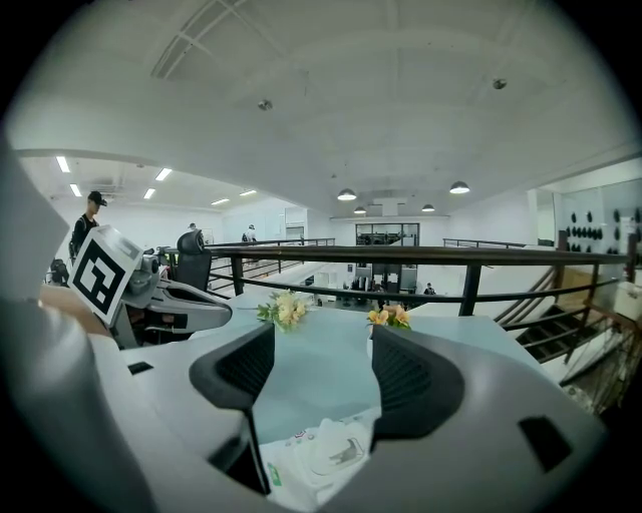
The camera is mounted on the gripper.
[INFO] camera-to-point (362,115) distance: 2.24 metres
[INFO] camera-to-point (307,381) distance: 0.27 metres
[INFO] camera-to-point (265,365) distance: 0.08 metres
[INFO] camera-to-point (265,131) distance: 2.39 metres
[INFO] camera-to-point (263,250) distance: 0.85 metres
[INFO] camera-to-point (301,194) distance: 4.42 metres
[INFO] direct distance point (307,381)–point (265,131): 3.58 metres
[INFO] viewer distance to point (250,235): 5.23 metres
